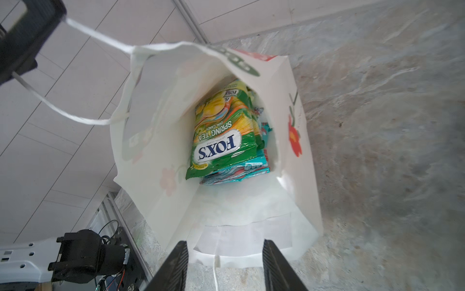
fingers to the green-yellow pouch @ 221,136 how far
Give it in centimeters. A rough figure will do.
19 centimeters
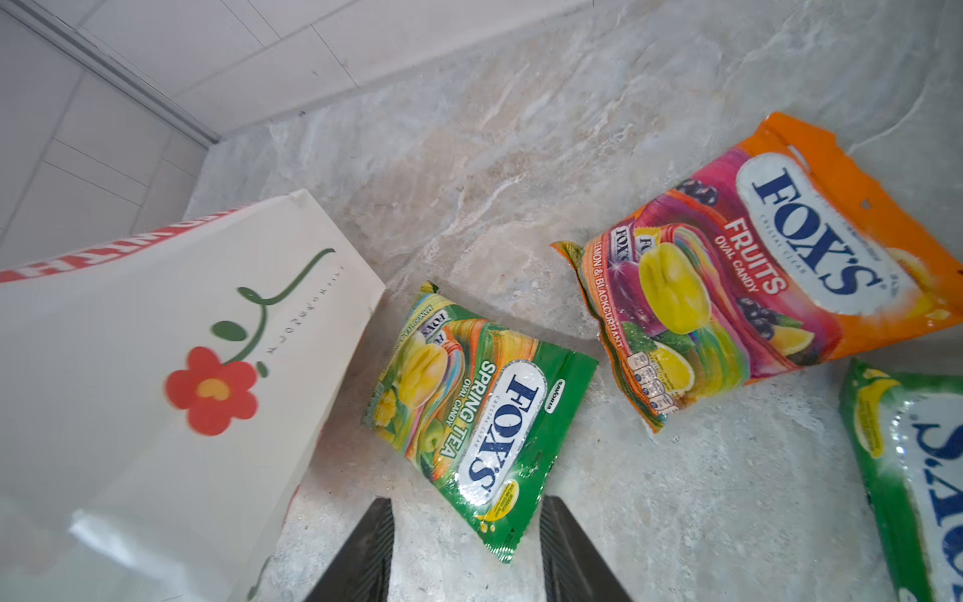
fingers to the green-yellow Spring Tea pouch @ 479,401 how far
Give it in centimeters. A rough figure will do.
15 centimeters
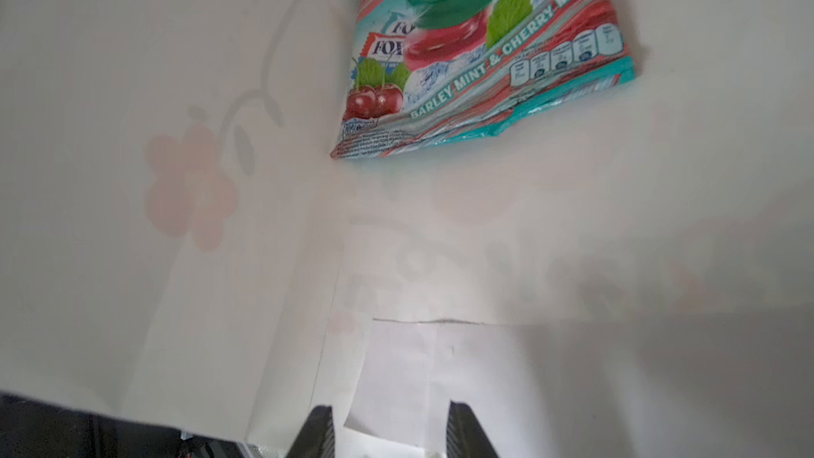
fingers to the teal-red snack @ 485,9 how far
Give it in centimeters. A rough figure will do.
17 centimeters
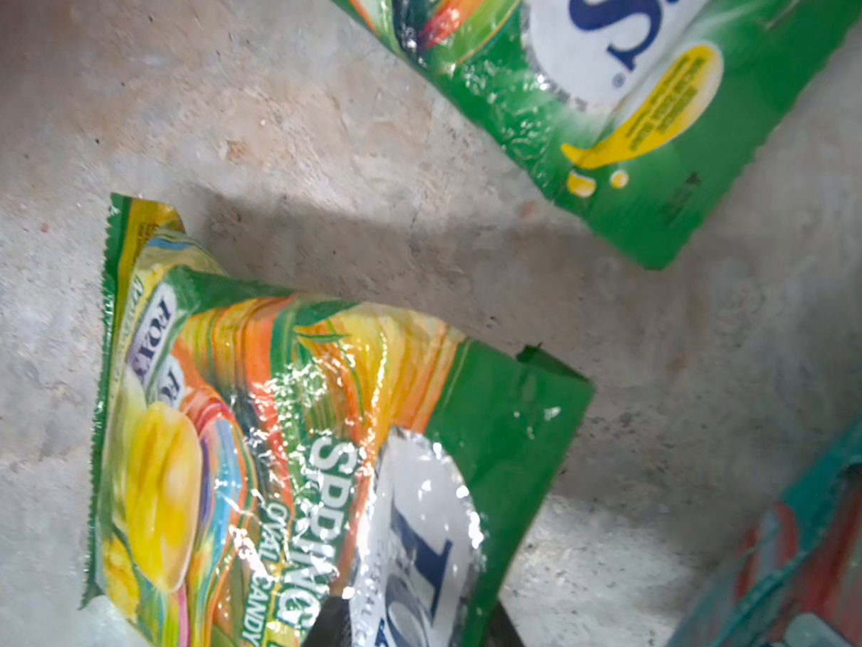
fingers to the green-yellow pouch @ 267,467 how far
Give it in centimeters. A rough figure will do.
4 centimeters
